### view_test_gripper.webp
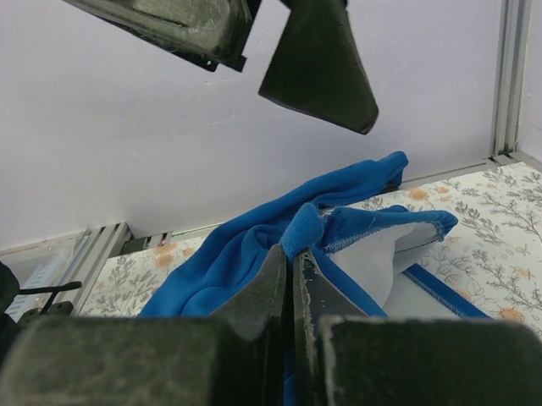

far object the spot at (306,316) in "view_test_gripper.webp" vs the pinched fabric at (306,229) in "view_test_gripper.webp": The pinched fabric at (306,229) in "view_test_gripper.webp".
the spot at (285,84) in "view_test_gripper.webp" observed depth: 19.0 centimeters.
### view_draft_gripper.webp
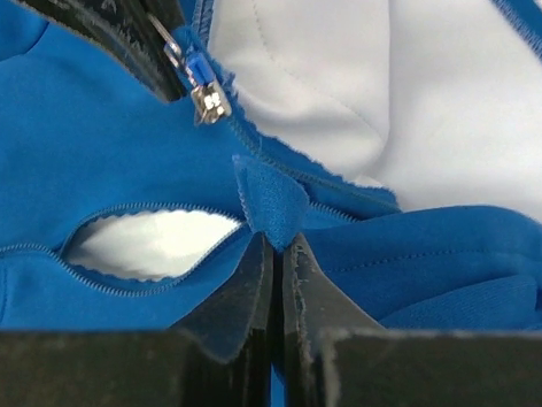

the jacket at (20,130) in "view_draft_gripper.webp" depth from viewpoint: 30.9 centimeters.
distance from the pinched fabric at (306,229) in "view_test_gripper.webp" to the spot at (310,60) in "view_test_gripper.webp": 9.5 centimeters.
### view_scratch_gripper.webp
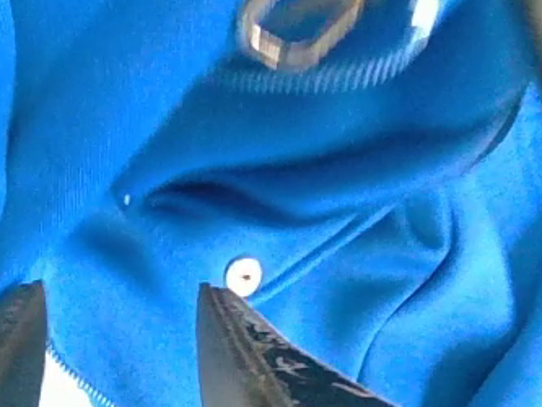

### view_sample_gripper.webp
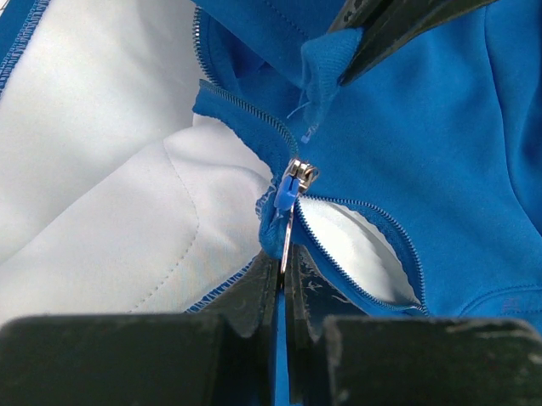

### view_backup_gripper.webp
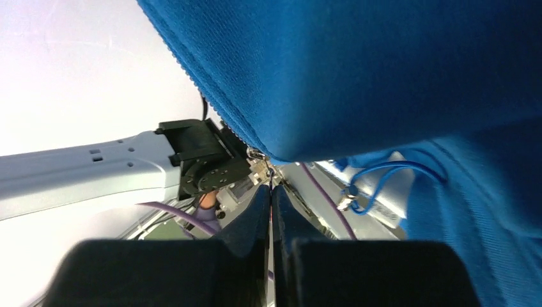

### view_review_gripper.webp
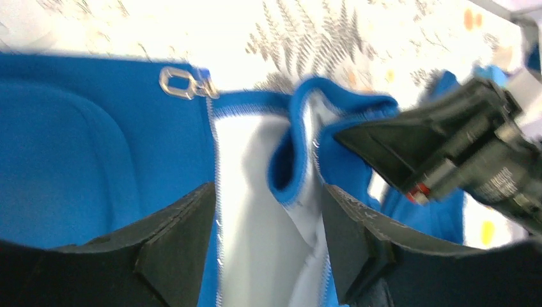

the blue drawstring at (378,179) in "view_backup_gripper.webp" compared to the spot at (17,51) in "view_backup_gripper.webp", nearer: The blue drawstring at (378,179) in "view_backup_gripper.webp".
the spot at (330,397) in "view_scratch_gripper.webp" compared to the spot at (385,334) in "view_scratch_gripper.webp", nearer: The spot at (330,397) in "view_scratch_gripper.webp".
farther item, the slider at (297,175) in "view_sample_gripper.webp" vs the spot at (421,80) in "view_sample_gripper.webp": The spot at (421,80) in "view_sample_gripper.webp".
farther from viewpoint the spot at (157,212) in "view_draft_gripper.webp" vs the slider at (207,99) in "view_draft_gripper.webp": The spot at (157,212) in "view_draft_gripper.webp".
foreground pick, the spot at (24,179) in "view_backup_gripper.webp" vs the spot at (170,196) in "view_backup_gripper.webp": The spot at (24,179) in "view_backup_gripper.webp".
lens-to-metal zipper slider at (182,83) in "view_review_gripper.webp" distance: 20.8 centimeters.
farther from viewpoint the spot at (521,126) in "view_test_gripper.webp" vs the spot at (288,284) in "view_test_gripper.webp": The spot at (521,126) in "view_test_gripper.webp".
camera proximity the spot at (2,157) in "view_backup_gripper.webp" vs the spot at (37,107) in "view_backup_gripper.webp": The spot at (2,157) in "view_backup_gripper.webp".
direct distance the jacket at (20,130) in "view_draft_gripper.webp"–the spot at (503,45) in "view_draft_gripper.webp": 30.6 centimeters.
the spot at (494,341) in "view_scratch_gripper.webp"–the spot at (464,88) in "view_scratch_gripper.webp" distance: 31.0 centimeters.
